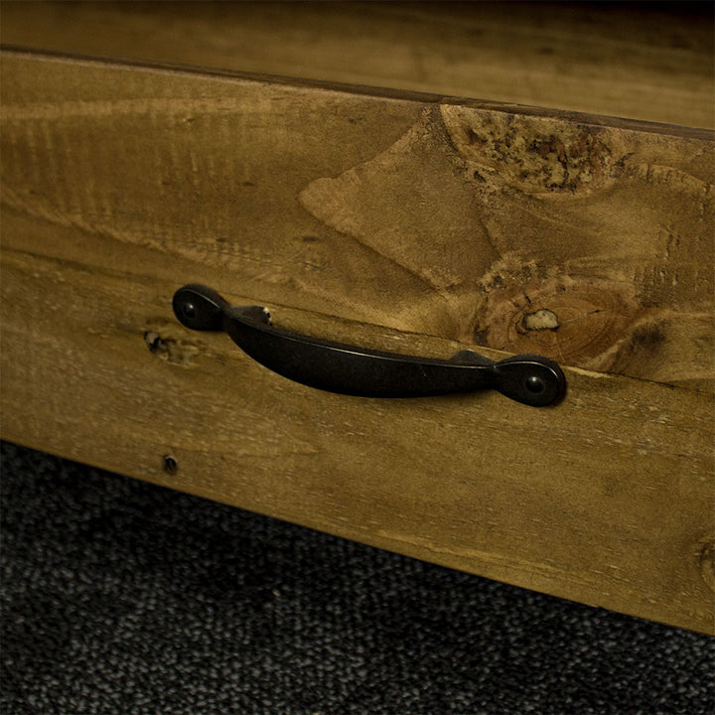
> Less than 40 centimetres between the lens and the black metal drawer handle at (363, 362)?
no
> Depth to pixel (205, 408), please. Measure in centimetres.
57.5 centimetres
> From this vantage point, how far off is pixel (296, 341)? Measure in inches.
20.3 inches
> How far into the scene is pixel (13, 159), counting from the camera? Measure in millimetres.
547 millimetres
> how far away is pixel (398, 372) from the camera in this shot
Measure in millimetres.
507 millimetres
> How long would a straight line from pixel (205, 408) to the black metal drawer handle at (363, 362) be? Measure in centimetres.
9.1 centimetres
